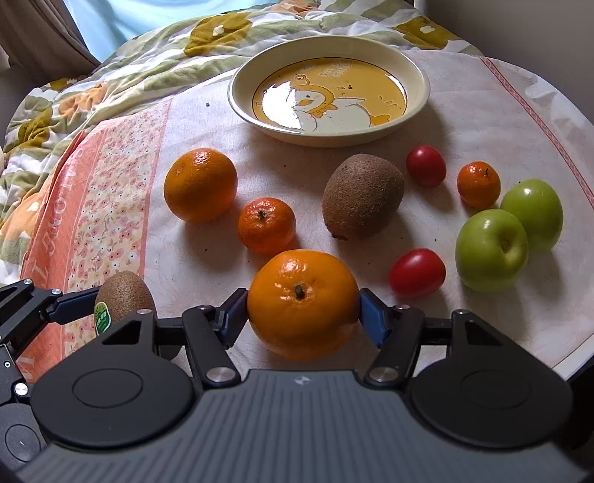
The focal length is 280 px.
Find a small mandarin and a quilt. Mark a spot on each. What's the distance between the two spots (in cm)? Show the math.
Small mandarin: at (266, 225), depth ≈ 17.3 cm
Quilt: at (111, 63), depth ≈ 87.2 cm
Offset across the image ≈ 113.4 cm
Depth offset = 87.2 − 17.3 = 69.9 cm
Distance = √(offset across the image² + depth offset²) = √(113.4² + 69.9²) = 133.2 cm
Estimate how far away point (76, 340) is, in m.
0.174
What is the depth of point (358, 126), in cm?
23.7
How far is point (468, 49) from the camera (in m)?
0.538
